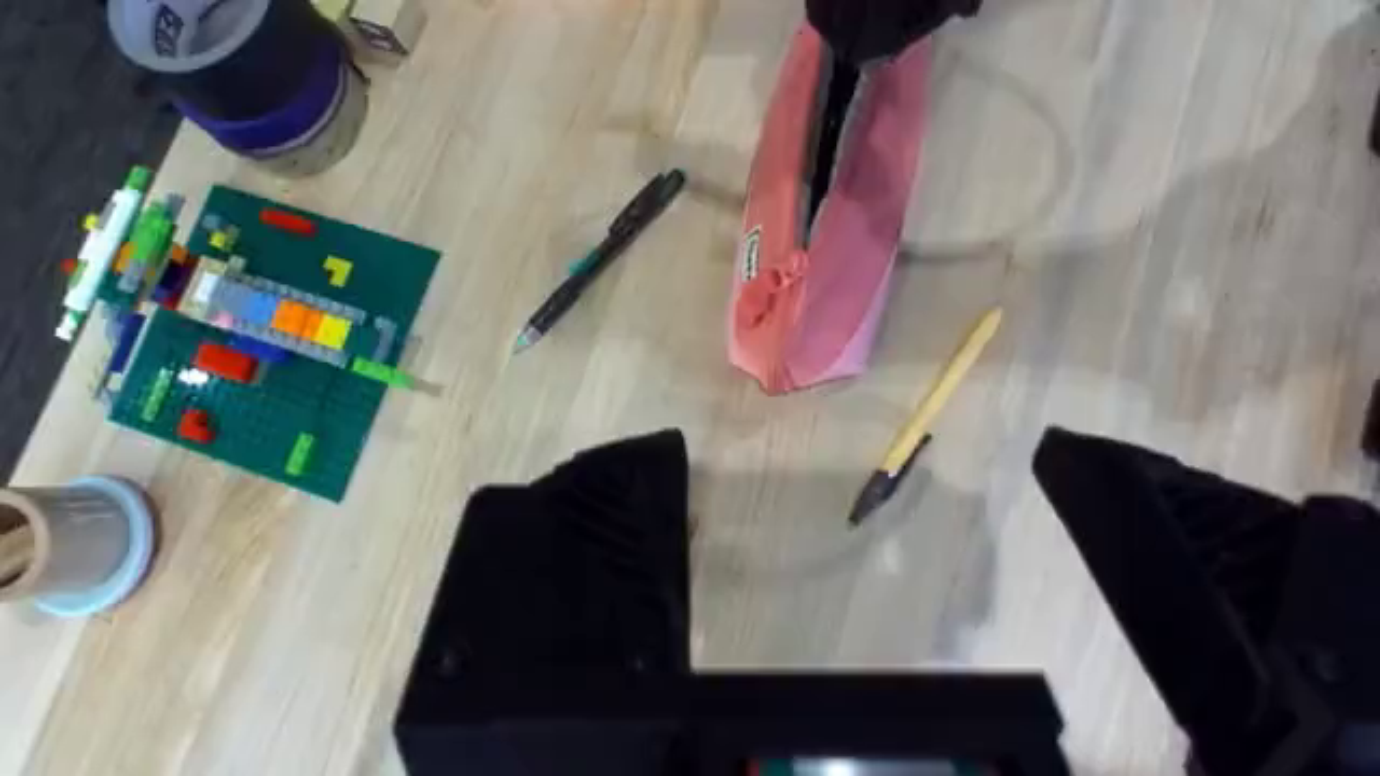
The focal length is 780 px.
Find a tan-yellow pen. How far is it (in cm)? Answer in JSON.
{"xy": [913, 438], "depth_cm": 42.9}
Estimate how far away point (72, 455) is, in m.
0.477
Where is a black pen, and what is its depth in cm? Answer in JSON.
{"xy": [663, 186], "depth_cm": 46.7}
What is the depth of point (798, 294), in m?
0.375
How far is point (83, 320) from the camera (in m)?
0.392
